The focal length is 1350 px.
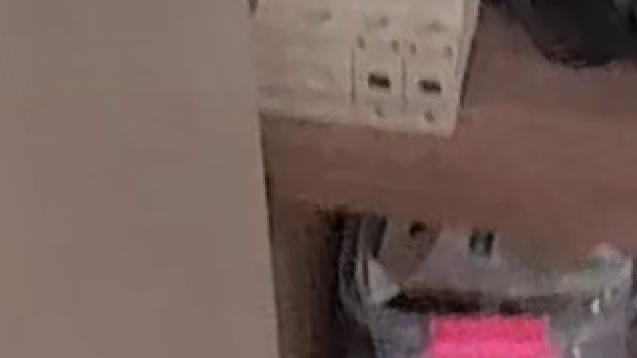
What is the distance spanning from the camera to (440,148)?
474 millimetres

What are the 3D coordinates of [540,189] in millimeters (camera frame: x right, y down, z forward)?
(78, 4, 468)

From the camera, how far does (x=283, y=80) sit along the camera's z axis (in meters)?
0.47

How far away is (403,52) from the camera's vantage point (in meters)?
0.45

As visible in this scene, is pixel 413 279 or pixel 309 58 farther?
pixel 413 279

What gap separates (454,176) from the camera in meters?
0.47

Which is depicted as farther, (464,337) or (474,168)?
(464,337)

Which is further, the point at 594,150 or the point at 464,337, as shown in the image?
the point at 464,337

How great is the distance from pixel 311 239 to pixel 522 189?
18.0cm

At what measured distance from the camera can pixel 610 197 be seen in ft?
1.52

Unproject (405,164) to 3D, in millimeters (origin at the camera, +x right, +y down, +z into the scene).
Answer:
(31, -5, 474)

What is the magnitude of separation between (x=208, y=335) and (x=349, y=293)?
0.658ft

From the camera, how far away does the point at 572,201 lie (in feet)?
1.53

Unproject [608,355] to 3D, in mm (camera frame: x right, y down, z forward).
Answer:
(142, 87, 653)

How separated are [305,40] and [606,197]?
11.8cm

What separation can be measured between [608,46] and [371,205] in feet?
0.35

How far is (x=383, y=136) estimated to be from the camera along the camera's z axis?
0.47m

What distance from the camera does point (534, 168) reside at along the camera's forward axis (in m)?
0.47

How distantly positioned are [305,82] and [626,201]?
0.12 m

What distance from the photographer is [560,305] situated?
64.1 centimetres

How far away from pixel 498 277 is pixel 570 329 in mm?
50
